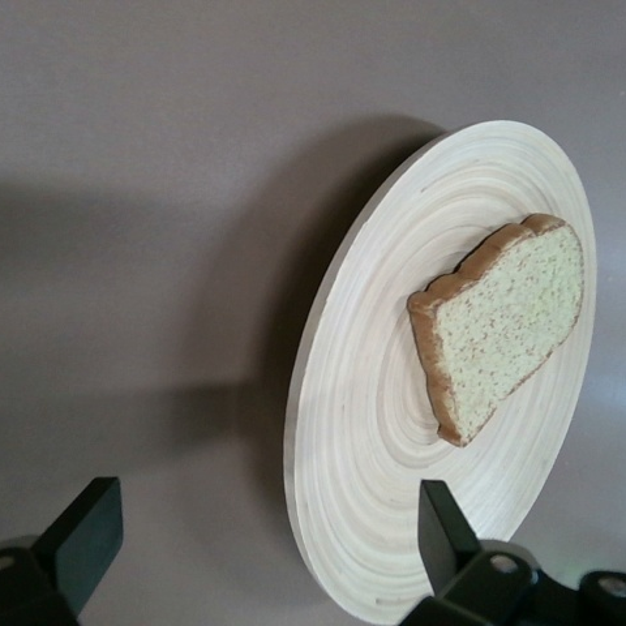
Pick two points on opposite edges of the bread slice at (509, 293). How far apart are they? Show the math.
Actual size: about 13.9 cm
Edge pixels: (426, 383), (571, 229)
Apparent size = sqrt((571 - 426)^2 + (383 - 229)^2) = 212 px
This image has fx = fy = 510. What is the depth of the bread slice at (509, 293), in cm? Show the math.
Distance from the camera = focal length * actual size / apparent size = 510 * 13.9 / 212 = 33.4 cm
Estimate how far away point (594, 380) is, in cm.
55.8
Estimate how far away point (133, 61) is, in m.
0.182
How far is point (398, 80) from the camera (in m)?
0.270
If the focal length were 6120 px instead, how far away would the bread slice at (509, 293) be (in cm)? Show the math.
Distance from the camera = focal length * actual size / apparent size = 6120 * 13.9 / 212 = 401.3 cm
